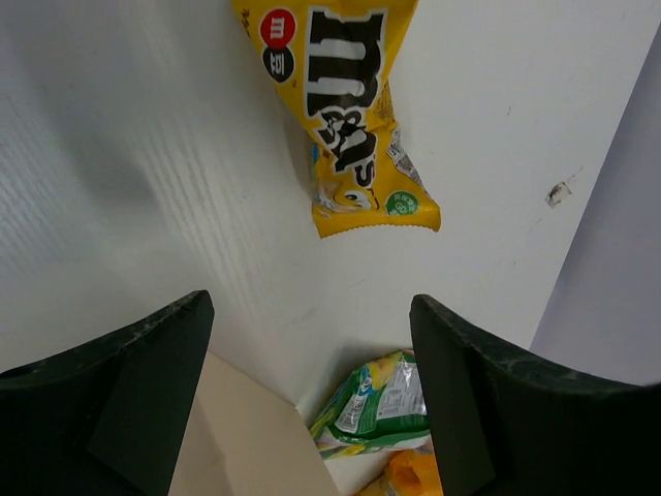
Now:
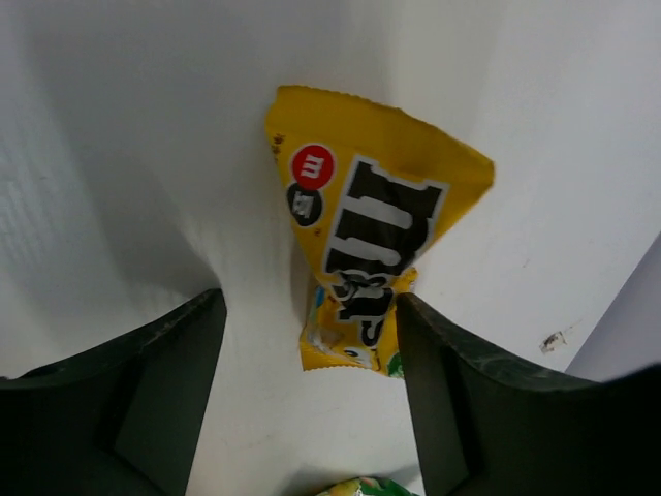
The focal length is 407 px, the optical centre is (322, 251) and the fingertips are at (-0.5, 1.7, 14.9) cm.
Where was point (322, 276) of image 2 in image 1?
[307, 122]
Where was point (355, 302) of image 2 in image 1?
[345, 152]
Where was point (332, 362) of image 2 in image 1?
[345, 225]
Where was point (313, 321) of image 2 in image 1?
[314, 178]
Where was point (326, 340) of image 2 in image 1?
[329, 191]
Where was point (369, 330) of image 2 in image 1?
[361, 172]
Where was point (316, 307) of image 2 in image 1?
[314, 164]
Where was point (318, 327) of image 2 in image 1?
[319, 181]
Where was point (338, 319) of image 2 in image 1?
[335, 172]
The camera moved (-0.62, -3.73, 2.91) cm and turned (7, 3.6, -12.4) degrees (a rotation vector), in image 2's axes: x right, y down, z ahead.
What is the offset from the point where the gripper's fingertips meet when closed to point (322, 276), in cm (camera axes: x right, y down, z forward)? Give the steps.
Same point in image 1: (307, 122)
Lens distortion: small
With the camera's turn undone = (307, 122) rotated by (-7, -3.6, 12.4) degrees = (304, 171)
Parallax in y = 171 − 276 = -105 px
Pixels from centre = 171 − 251 = -80 px
Depth = (focal length × move down − pixels from centre × move ahead) ÷ parallax = (407 × (-3.73) − (-80) × 2.91) ÷ (-105) = (-1518.11 − (-232.8)) ÷ (-105) = -1285.31 ÷ (-105) = 12.2 cm
Right of the camera = (x − centre x) × depth ÷ focal length = (322 − 322) × 12.2 ÷ 407 = 0.0 cm
Down from the camera = (y − centre y) × depth ÷ focal length = (276 − 251) × 12.2 ÷ 407 = 0.7 cm
Offset = (right, down, depth) − fingertips = (0.0, 0.7, 12.2) − (-0.5, 1.7, 14.9) = (0.5, -1.0, -2.7) cm
Between the fingers? no
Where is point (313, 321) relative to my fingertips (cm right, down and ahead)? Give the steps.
Same point in image 1: (314, 178)
Lens distortion: small
With the camera's turn undone = (314, 178) rotated by (-7, -3.6, 12.4) degrees = (299, 225)
Parallax in y = 225 − 321 = -96 px
Pixels from centre = 225 − 251 = -26 px
Depth = (focal length × move down − pixels from centre × move ahead) ÷ parallax = (407 × (-3.73) − (-26) × 2.91) ÷ (-96) = (-1518.11 − (-75.66)) ÷ (-96) = -1442.45 ÷ (-96) = 15.0 cm
Right of the camera = (x − centre x) × depth ÷ focal length = (313 − 322) × 15.0 ÷ 407 = -0.3 cm
Down from the camera = (y − centre y) × depth ÷ focal length = (321 − 251) × 15.0 ÷ 407 = 2.6 cm
Offset = (right, down, depth) − fingertips = (-0.3, 2.6, 15.0) − (-0.5, 1.7, 14.9) = (0.2, 0.9, 0.1) cm
Between the fingers? yes
